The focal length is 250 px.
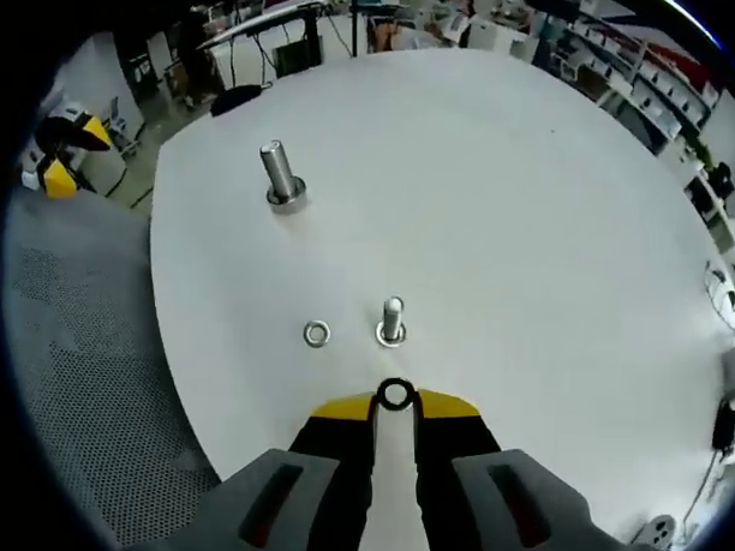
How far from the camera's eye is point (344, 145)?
0.884 ft

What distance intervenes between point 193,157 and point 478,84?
54.2 cm

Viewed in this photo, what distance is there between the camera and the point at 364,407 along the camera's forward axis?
8.9 centimetres

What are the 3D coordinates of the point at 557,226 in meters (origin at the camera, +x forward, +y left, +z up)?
(0.207, -0.196, 0.053)

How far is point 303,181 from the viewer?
0.719 ft

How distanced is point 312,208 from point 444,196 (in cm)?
12.4

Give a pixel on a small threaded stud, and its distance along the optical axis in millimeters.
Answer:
(392, 321), 130 millimeters

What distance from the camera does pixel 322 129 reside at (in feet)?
0.957

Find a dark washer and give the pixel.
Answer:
(395, 394)

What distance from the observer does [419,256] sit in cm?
19.8

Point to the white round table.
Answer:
[523,209]

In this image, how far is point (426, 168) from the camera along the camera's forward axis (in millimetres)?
244

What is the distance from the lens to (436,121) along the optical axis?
290 mm

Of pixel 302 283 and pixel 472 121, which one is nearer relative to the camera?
pixel 302 283

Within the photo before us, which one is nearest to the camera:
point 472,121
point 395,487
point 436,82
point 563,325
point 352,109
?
point 395,487

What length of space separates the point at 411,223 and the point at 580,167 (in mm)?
309

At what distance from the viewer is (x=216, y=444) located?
0.448ft

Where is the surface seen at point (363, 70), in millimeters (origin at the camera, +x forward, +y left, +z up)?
(408, 19, 434)

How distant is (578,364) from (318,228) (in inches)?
9.93

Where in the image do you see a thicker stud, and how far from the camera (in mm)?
[281,175], 193 mm

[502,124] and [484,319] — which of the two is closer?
[484,319]
